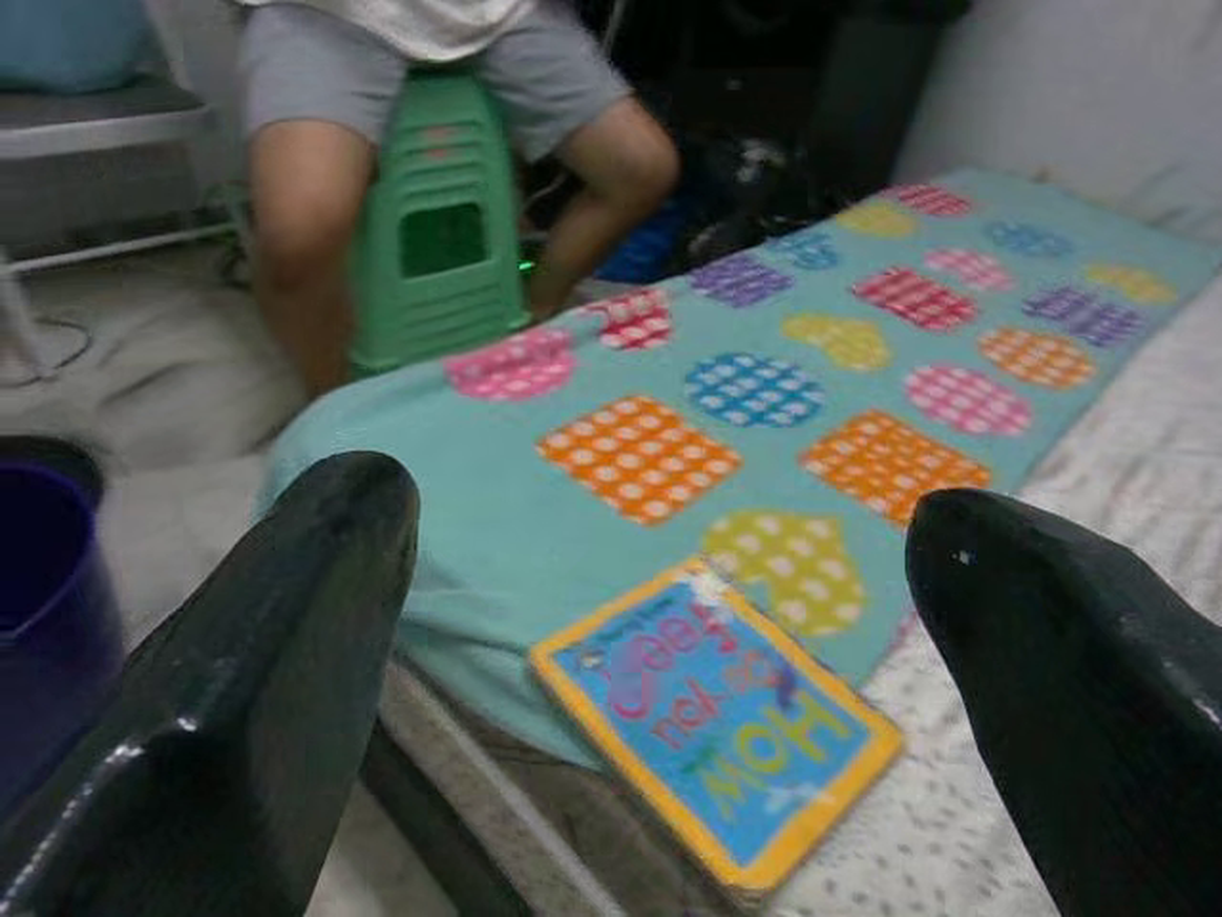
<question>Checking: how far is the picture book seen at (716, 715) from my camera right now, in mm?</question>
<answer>approx. 469 mm</answer>
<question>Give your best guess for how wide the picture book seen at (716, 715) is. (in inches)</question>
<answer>approx. 7.2 in</answer>
